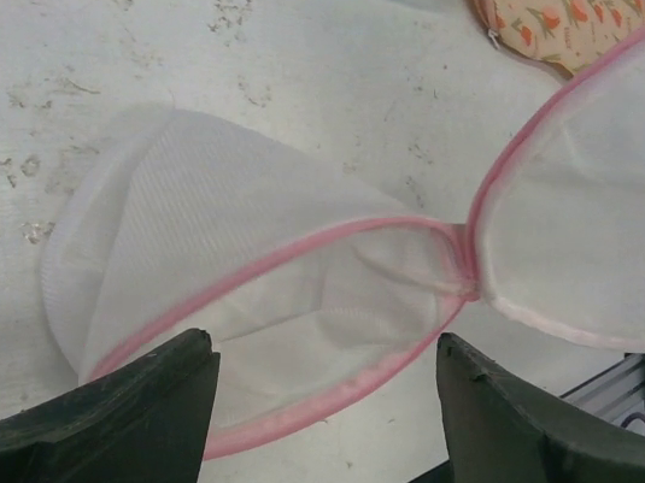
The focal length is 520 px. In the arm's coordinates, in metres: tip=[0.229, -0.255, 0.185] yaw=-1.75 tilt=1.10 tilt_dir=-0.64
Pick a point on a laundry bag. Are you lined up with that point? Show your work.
Laundry bag: pixel (626, 245)
Spot straight below the gripper: (154, 324)
Offset right in the image: about 0.125 m
Offset up in the image: about 0.034 m
Image right, in the arm's axes = (cos(yaw), sin(yaw)) = (cos(-1.75), sin(-1.75)) = (-0.178, -0.984)
Image up, in the arm's axes = (-sin(yaw), cos(yaw)) = (0.984, -0.178)
Move = offset right * image right + offset up * image up = 0.125 * (-0.178, -0.984) + 0.034 * (0.984, -0.178) = (0.011, -0.129) m
Target = tip + move = (0.229, -0.255) + (0.011, -0.129) = (0.240, -0.384) m
Distance to move = sqrt(0.011^2 + (-0.129)^2) = 0.129 m
Lined up (within 0.02 m)? 0.129 >= 0.02, so no
